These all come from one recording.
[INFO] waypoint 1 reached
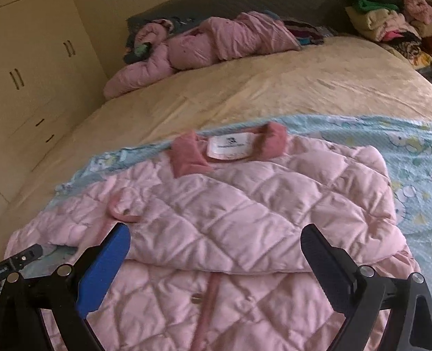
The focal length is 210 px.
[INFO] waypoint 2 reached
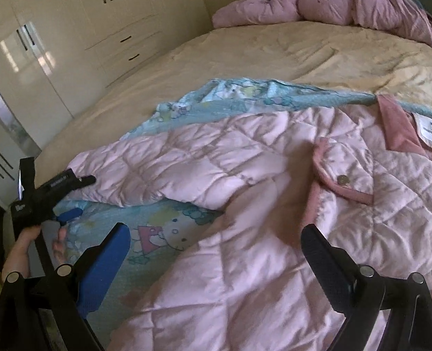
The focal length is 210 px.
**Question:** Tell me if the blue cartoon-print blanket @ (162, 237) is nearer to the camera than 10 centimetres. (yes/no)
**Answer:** No.

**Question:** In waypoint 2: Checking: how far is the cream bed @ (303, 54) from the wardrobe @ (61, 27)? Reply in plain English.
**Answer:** About 179.1 centimetres apart.

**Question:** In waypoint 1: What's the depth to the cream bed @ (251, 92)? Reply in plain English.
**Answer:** About 66.5 centimetres from the camera.

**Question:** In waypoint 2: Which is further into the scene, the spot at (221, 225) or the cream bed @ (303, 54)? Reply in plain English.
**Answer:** Probably the cream bed @ (303, 54).

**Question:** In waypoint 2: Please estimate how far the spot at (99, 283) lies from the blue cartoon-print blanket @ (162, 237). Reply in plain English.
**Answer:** 21.0 centimetres

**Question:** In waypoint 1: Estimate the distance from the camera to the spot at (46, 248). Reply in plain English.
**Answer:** Roughly 39.2 centimetres.

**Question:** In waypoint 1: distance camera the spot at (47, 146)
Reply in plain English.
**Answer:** Close to 162.7 centimetres.

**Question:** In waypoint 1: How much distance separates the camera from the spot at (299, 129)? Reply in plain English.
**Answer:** 43.2 centimetres from the camera.

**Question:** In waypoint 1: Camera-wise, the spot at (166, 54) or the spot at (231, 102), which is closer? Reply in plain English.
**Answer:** Pretty sure it's the spot at (231, 102).

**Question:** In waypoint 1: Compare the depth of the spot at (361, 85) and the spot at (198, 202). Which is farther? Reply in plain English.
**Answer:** The spot at (361, 85).

